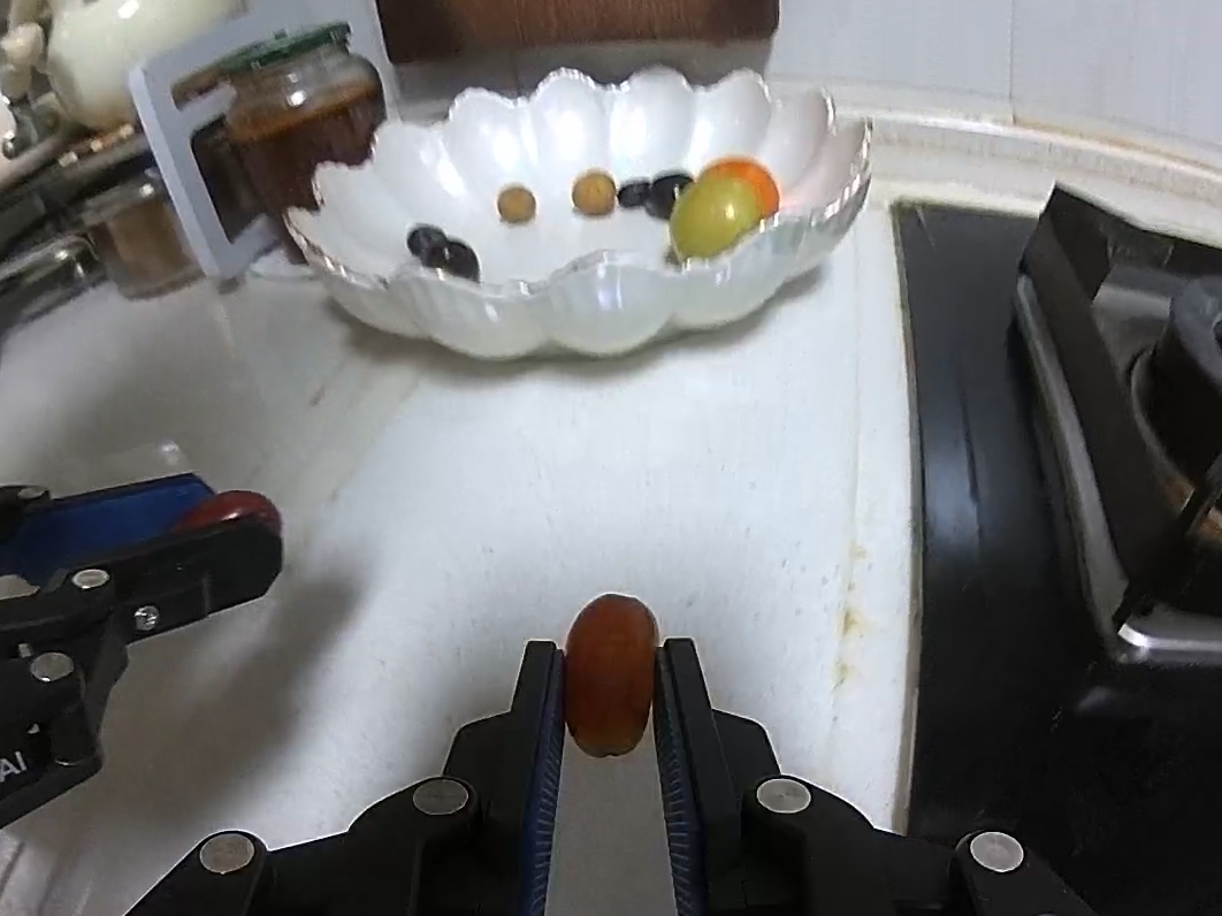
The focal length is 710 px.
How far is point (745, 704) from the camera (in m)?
0.179
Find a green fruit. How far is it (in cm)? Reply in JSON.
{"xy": [713, 220], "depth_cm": 28.6}
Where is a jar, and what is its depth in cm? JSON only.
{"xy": [299, 122], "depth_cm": 34.3}
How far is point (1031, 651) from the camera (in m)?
0.169
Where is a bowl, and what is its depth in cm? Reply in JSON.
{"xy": [483, 323], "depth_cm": 24.6}
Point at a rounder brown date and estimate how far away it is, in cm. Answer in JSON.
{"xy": [612, 688], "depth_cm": 11.6}
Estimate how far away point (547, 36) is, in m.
0.388
